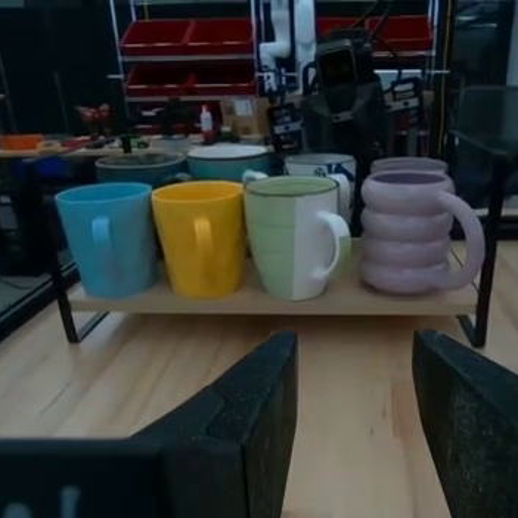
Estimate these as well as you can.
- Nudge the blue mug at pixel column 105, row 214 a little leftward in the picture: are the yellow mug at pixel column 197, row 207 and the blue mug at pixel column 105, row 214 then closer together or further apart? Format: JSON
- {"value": "further apart"}
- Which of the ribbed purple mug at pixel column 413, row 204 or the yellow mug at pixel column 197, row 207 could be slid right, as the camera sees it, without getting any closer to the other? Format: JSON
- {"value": "the ribbed purple mug"}
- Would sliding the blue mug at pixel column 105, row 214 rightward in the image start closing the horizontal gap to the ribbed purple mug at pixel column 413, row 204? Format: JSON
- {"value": "yes"}
